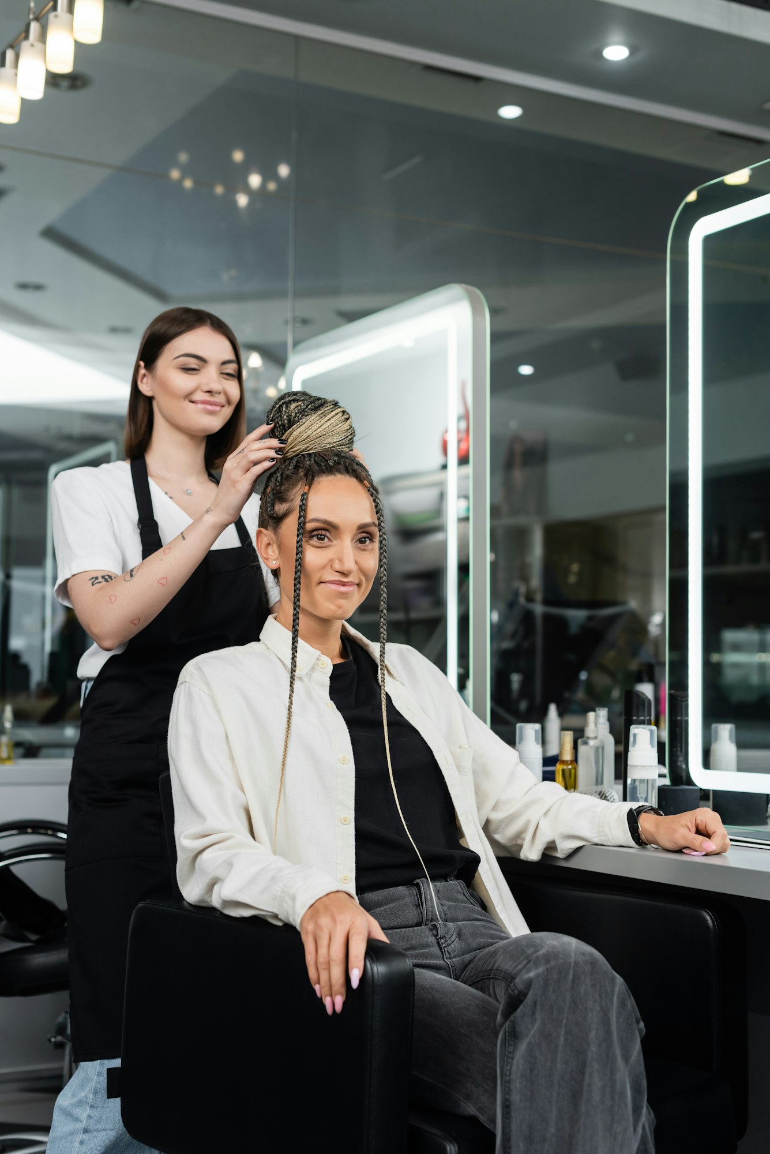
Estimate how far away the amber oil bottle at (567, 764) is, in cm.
210.4
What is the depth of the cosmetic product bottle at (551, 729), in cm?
256.2
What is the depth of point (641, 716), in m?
1.99
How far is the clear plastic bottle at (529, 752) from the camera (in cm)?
209.2
